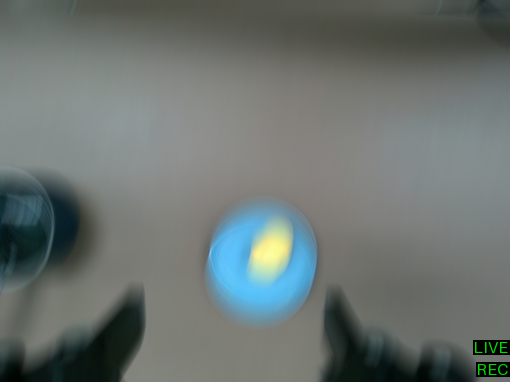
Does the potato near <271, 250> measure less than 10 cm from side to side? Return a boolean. true
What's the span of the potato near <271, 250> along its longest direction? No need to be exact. 9 cm
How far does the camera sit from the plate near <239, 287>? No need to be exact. 59 cm
